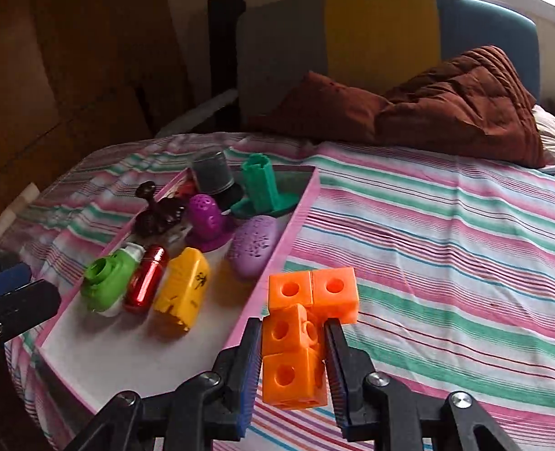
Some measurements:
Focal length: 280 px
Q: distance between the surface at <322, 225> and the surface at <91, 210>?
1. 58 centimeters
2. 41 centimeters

2. 41 centimeters

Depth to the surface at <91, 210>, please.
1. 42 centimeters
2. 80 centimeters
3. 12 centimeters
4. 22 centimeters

1. 42 centimeters

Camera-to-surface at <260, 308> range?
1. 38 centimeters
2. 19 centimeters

2. 19 centimeters

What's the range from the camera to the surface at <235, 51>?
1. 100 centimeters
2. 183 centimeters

1. 100 centimeters

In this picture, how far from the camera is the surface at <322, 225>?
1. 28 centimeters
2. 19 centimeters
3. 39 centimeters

1. 28 centimeters

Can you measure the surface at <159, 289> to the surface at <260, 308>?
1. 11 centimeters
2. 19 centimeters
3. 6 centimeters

1. 11 centimeters

